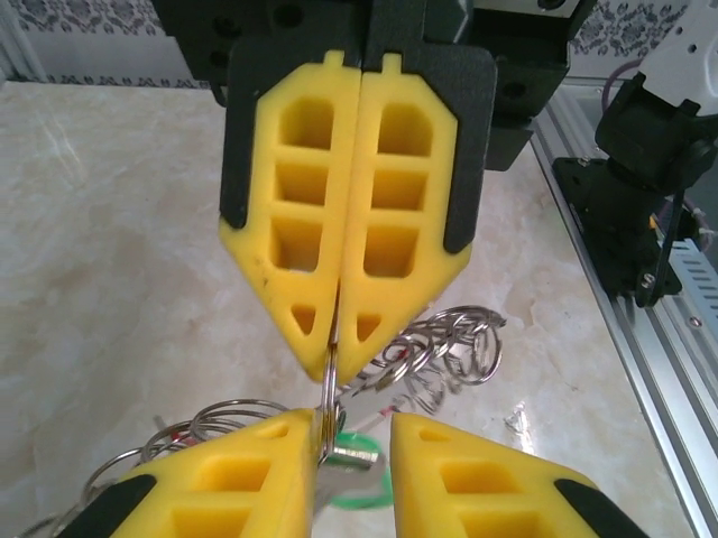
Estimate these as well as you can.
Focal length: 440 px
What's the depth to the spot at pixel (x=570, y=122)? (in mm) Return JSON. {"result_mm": 587}
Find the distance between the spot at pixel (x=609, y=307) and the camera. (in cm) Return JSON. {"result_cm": 39.8}
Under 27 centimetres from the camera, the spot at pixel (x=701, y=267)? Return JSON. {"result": false}
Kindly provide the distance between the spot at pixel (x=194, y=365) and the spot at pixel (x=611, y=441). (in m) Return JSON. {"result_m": 0.321}
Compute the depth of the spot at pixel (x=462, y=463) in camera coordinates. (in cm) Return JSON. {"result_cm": 7.1}
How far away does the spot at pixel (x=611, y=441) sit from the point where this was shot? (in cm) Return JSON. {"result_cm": 32.1}
